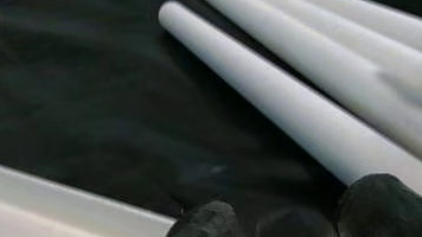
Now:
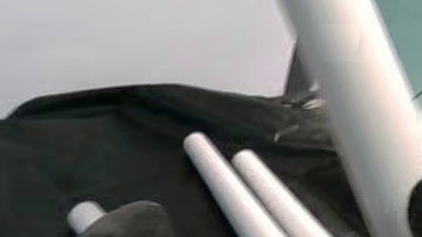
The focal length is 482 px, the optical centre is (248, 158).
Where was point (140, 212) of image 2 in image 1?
on the gripper
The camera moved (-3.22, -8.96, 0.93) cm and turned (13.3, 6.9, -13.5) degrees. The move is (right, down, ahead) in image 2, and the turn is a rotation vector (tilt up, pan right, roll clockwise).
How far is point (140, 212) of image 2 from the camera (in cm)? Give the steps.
Match in image 1: it moves with the camera, so can't triangulate
Depth by eye ≈ 9.3 cm
